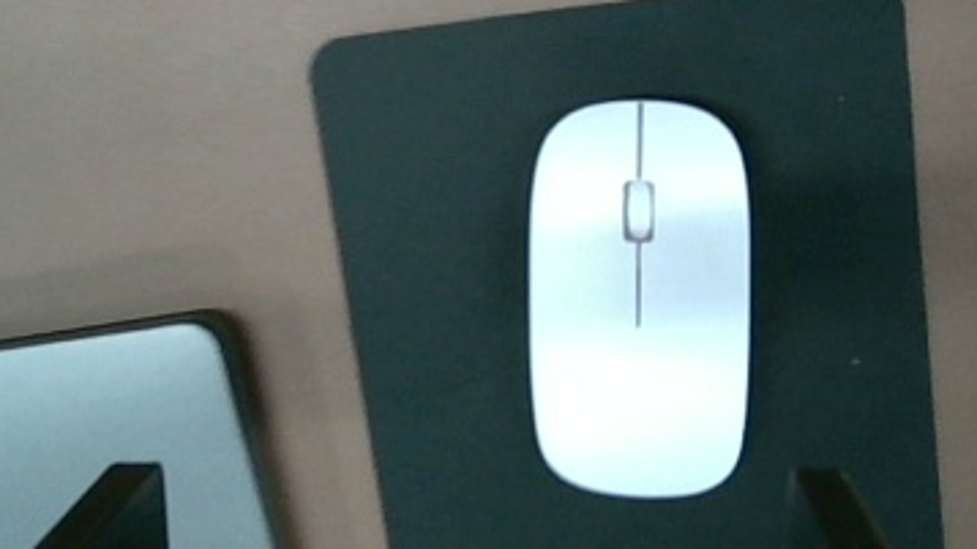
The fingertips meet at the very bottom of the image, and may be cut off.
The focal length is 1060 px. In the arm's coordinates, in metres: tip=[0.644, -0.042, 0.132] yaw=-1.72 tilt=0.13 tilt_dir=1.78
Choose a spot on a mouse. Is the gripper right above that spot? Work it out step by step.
Mouse: pixel (639, 233)
Going straight down, the gripper lands at: (563, 290)
Gap right in the picture ≈ 0.021 m
Gap up in the picture ≈ 0.016 m
Picture right, in the arm's axes = (cos(yaw), sin(yaw)) = (cos(-1.72), sin(-1.72)) = (-0.149, -0.989)
Picture up, in the arm's axes = (-sin(yaw), cos(yaw)) = (0.989, -0.149)
Move = gap right × picture right + gap up × picture up = 0.021 × (-0.149, -0.989) + 0.016 × (0.989, -0.149) = (0.013, -0.023) m
New position = tip + move = (0.644, -0.042) + (0.013, -0.023) = (0.657, -0.065) m
Length of the move = √(0.013² + (-0.023)²) = 0.026 m
Lined up (within 0.02 m)? 0.026 ≥ 0.02, so no
